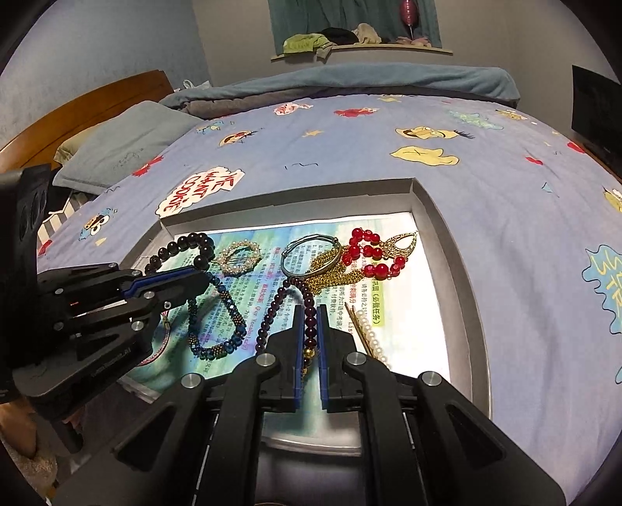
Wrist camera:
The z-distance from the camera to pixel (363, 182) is 7.8 inches.
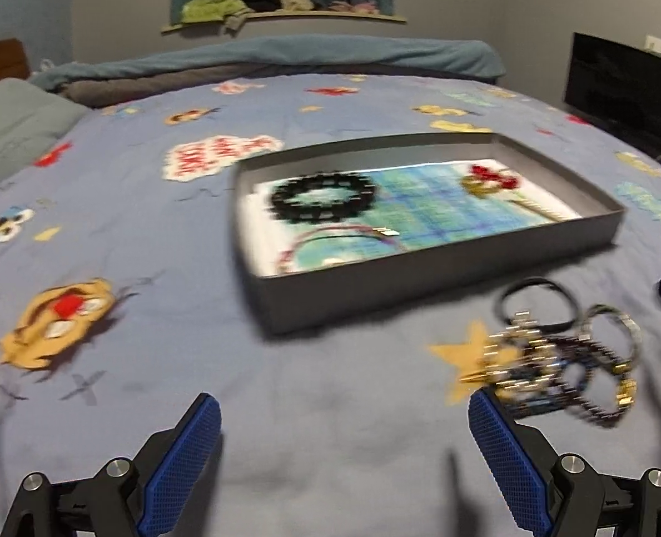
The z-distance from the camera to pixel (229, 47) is 38.4 inches.
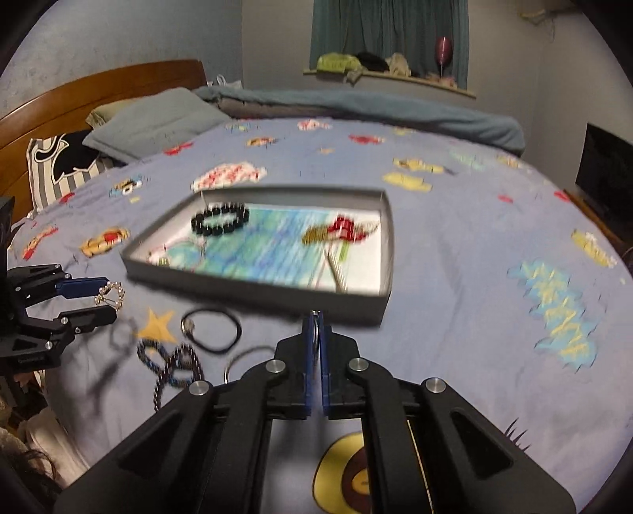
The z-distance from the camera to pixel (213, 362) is 6.6 inches.
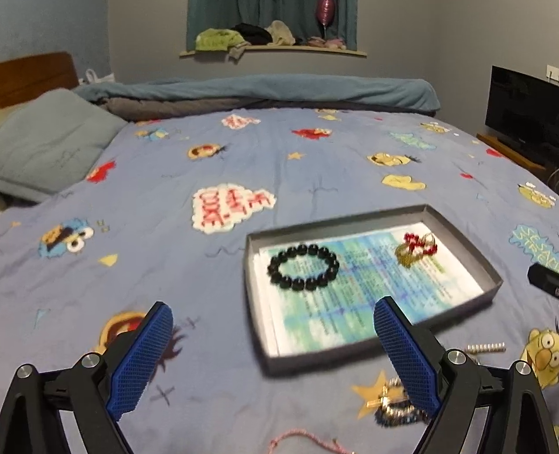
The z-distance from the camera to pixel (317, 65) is 80.8 inches.
